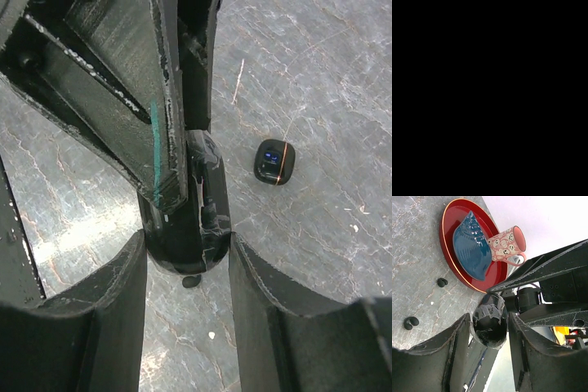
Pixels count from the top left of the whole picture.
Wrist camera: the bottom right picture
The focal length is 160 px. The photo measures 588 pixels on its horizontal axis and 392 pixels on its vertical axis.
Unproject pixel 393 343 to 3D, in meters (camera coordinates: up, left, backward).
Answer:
(-0.088, 0.172, -0.281)

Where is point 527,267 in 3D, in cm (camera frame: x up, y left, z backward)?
(3.2, -4.5, -19.2)

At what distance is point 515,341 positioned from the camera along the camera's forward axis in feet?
0.32

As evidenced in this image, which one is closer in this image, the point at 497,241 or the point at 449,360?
the point at 449,360

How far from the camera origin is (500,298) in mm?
163

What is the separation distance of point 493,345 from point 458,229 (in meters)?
0.37

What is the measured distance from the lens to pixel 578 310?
0.485ft

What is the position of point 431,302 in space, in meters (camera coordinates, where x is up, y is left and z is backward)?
(-0.020, 0.131, -0.357)

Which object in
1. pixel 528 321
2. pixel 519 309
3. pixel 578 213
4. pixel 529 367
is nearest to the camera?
pixel 529 367

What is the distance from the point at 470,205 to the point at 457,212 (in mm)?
61

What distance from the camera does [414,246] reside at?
1.148 ft

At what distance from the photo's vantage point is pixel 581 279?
0.528 ft

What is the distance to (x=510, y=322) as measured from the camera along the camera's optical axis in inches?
4.85

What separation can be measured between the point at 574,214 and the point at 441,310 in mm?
579

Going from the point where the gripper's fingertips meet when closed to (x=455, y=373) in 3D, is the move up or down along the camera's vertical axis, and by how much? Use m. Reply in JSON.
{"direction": "down", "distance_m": 0.021}

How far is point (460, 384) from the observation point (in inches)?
3.72

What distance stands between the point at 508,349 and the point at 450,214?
1.538 ft

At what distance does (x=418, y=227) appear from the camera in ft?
1.20

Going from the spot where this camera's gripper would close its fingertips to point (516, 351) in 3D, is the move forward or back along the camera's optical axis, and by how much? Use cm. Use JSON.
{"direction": "back", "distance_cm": 5.6}

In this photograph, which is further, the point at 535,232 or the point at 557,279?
the point at 535,232

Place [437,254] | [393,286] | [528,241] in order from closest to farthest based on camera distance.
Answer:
[393,286], [437,254], [528,241]

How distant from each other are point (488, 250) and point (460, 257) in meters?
0.13

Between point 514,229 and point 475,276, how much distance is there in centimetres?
19.7

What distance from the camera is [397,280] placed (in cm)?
30.7

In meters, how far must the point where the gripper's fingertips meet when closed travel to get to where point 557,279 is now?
0.09

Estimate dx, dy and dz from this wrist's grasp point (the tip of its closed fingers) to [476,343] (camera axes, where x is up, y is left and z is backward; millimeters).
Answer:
(-118, 37, -293)

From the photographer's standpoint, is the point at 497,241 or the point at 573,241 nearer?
the point at 497,241
